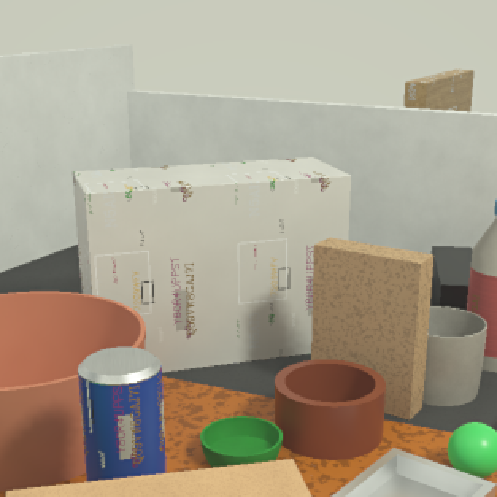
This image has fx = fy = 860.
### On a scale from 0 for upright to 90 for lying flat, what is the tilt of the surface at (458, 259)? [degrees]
90°.

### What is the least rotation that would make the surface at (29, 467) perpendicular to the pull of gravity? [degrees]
79°.

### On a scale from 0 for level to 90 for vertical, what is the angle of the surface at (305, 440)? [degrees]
90°.

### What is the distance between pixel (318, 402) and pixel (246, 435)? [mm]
76 mm.

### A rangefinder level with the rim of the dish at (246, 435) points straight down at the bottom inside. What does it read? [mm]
16 mm.

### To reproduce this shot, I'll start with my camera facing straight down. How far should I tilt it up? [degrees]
74°.

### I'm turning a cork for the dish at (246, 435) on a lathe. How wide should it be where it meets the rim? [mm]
62 mm.

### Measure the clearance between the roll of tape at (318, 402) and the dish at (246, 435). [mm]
5 mm.

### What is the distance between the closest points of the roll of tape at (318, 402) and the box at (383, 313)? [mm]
12 mm.

